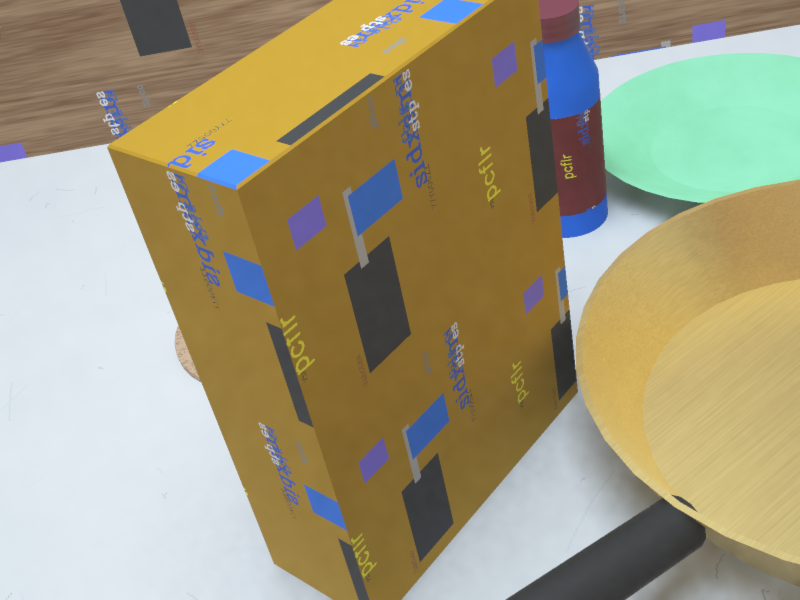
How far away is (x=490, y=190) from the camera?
39.2cm

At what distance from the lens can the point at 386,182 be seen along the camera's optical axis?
0.343 m

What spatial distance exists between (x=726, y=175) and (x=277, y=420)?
1.162ft

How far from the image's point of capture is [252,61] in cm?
35.4

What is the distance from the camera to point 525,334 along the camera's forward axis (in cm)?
44.5

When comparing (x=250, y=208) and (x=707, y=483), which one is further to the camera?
(x=707, y=483)

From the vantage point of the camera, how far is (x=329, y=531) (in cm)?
39.4

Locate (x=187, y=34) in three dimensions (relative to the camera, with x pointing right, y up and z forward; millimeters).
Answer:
(-207, 259, 1036)

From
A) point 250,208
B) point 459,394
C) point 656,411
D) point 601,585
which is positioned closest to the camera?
point 250,208

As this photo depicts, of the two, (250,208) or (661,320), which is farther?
(661,320)

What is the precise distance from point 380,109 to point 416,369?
10.3cm

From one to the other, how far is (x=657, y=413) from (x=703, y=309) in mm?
74

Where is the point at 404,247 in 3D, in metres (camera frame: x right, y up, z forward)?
(0.002, 0.018, 0.361)

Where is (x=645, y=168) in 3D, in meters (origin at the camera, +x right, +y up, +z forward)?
(0.144, 0.077, 0.623)

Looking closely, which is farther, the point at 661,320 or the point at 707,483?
the point at 661,320

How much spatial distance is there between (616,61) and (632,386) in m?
0.340

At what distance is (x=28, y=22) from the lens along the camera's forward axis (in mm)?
1025

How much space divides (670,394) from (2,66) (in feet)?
2.673

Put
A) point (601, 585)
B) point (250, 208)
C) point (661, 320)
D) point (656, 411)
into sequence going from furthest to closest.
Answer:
point (661, 320), point (656, 411), point (601, 585), point (250, 208)

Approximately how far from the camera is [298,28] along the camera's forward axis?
1.210ft

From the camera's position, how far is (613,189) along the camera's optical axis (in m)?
0.626

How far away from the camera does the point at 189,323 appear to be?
36.4 cm

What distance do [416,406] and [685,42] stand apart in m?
0.773
